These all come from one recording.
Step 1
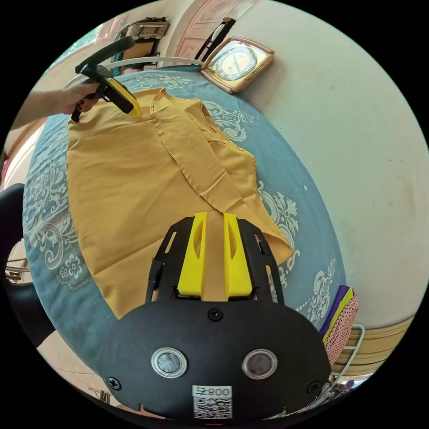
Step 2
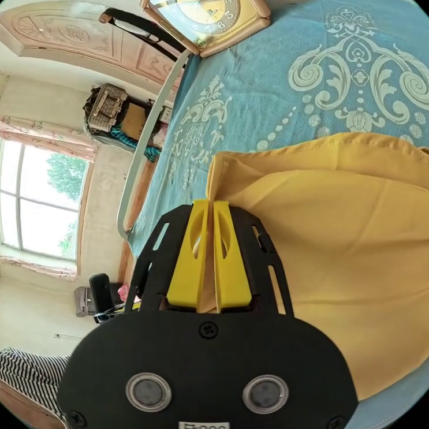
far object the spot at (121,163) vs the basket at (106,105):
spot at (121,163)
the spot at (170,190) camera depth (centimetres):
45.8
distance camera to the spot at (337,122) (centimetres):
13.9
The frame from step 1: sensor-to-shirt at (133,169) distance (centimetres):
18.6
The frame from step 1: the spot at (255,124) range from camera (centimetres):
41.8
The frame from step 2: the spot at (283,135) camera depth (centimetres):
20.0
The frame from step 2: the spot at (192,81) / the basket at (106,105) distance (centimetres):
142.4
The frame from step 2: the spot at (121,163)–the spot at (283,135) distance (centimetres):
266.0
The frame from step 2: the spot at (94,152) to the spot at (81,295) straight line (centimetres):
298.2
